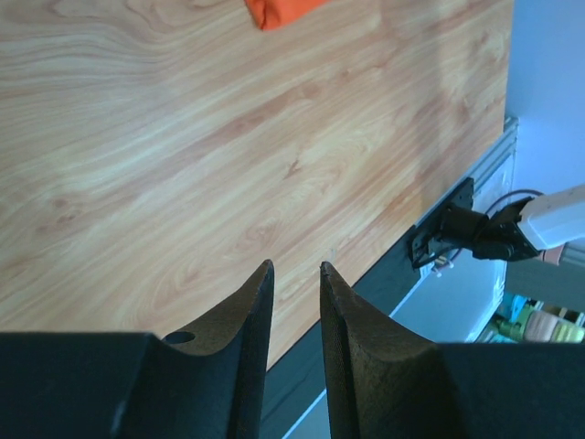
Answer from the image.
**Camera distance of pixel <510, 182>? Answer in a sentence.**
Along the camera's viewing axis, pixel <510, 182> is 31.6 inches out.

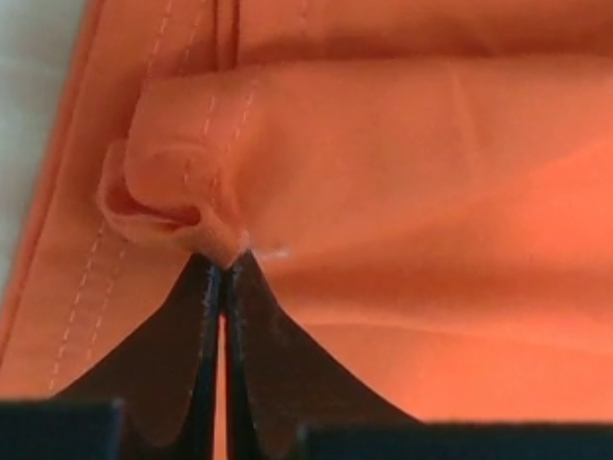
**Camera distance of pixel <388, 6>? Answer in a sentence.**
Along the camera's viewing axis, pixel <388, 6> is 5.8 inches out.

